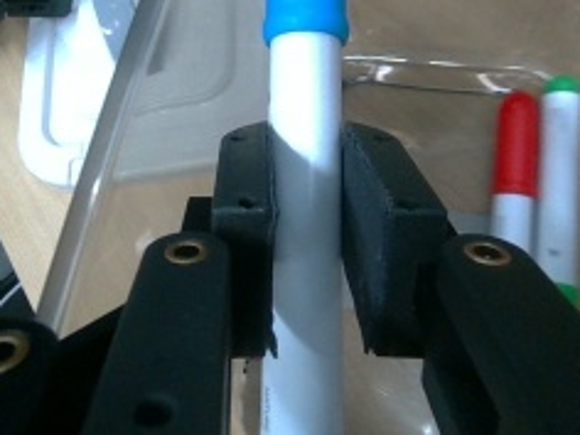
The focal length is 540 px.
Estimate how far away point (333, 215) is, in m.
0.098
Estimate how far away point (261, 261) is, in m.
0.079
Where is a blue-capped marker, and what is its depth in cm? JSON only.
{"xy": [305, 23], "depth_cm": 10.7}
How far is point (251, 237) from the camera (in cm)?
7.8
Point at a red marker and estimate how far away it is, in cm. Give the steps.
Location: (514, 178)
Edges: (496, 170), (537, 172)
Size in pixels = sqrt((537 - 496)^2 + (172 - 170)^2) = 41 px
True size: about 1.6 cm
Depth = focal length * true size / size in pixels = 540 * 1.6 / 41 = 21.1 cm
